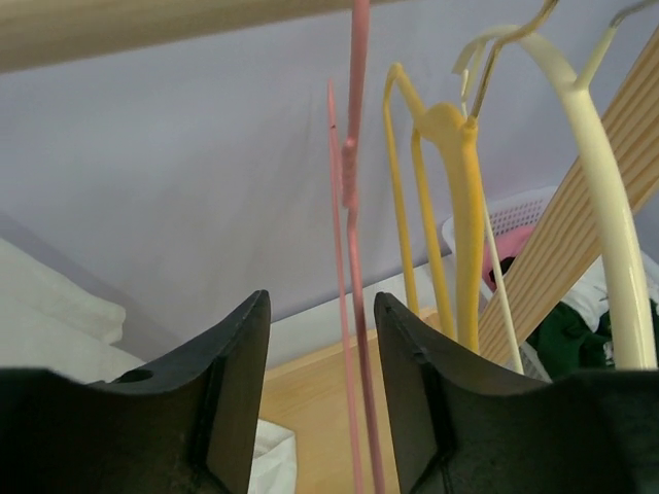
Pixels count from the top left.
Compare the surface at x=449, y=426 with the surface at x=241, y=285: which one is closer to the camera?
The surface at x=449, y=426
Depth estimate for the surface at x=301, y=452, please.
52.8 cm
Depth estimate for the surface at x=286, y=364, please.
56.0 cm
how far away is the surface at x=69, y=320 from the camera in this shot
36.7 cm
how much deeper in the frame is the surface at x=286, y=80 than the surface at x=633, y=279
22.6 cm
